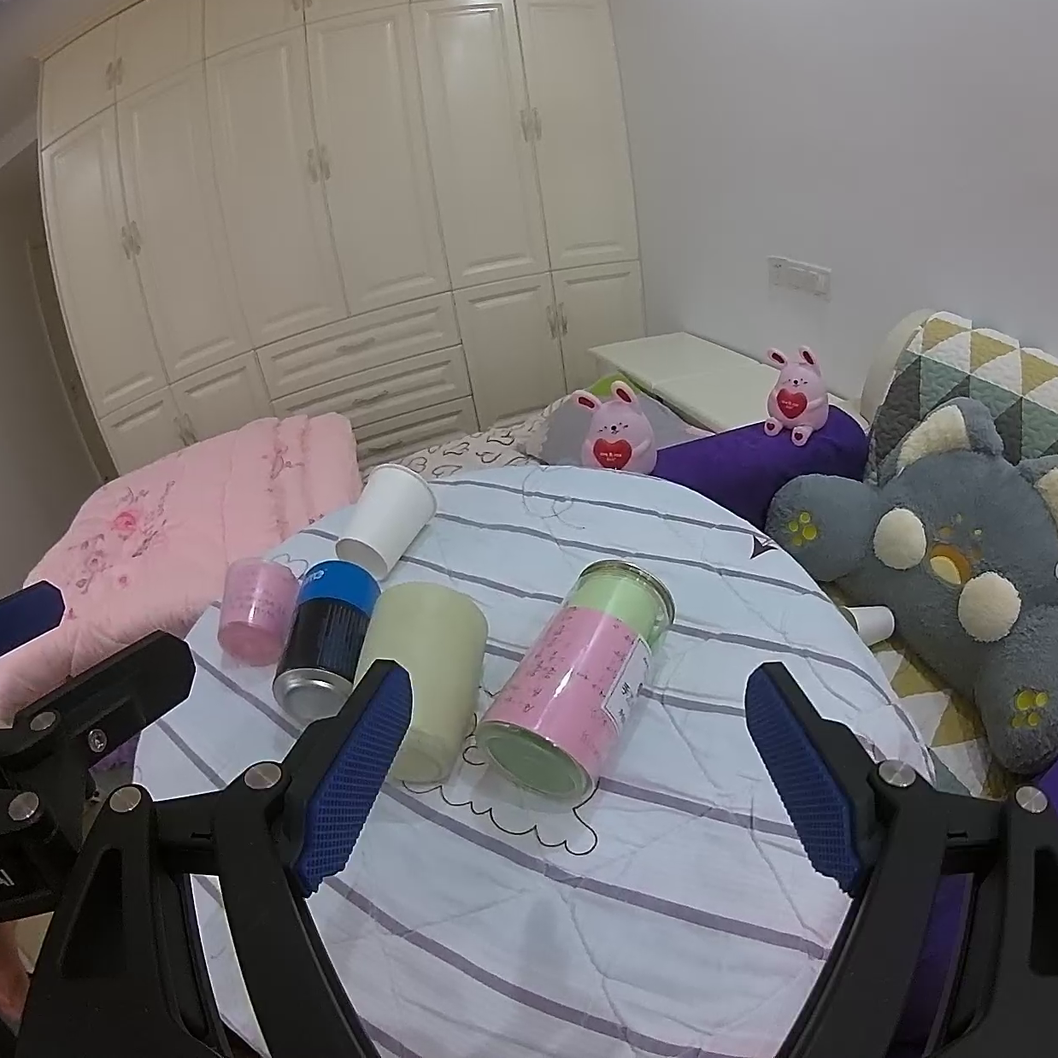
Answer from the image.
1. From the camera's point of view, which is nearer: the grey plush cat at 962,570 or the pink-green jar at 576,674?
pink-green jar
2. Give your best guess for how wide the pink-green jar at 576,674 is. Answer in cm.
6.3
